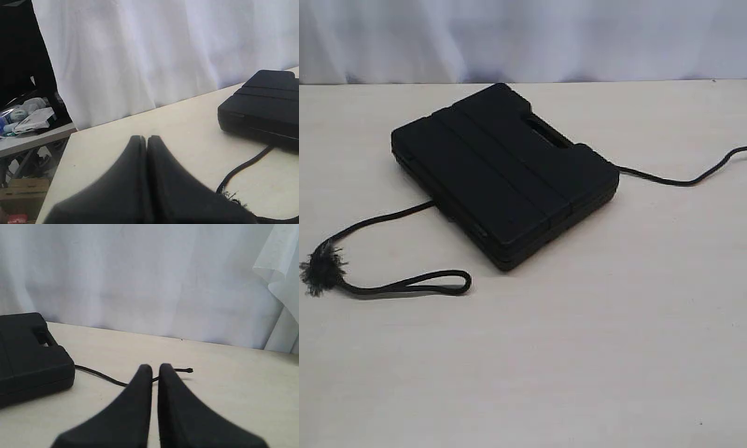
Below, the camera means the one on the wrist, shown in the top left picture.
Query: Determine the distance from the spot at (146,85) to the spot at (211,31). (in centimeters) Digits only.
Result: 23.2
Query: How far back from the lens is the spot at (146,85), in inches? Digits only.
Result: 25.9
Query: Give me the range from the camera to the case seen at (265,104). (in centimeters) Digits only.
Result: 44.1
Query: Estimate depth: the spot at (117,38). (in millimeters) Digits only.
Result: 598
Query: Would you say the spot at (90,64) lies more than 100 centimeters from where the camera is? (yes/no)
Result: no
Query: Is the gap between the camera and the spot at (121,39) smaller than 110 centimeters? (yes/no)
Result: yes
